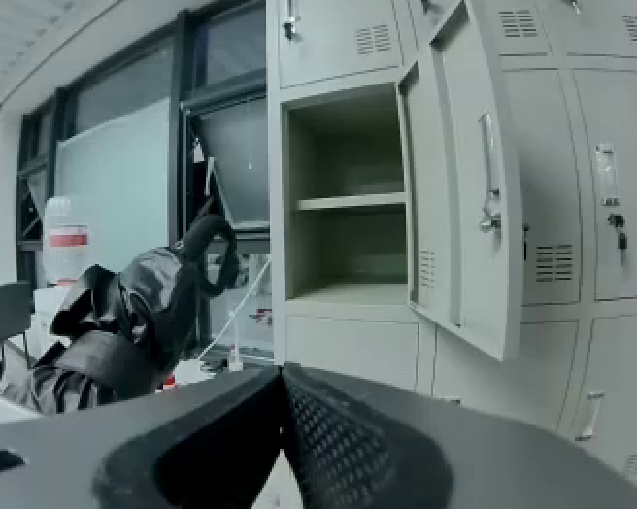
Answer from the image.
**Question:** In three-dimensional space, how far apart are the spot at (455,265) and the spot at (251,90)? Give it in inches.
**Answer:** ~53.8 in.

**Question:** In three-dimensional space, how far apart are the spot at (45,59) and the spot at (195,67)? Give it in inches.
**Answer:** ~69.7 in.

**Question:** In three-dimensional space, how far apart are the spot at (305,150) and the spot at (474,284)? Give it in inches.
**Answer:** ~21.4 in.

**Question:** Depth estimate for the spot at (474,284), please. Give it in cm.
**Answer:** ~35.2 cm.

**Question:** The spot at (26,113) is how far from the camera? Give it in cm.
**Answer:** ~229.3 cm.

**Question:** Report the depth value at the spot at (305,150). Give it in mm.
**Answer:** ~735 mm.

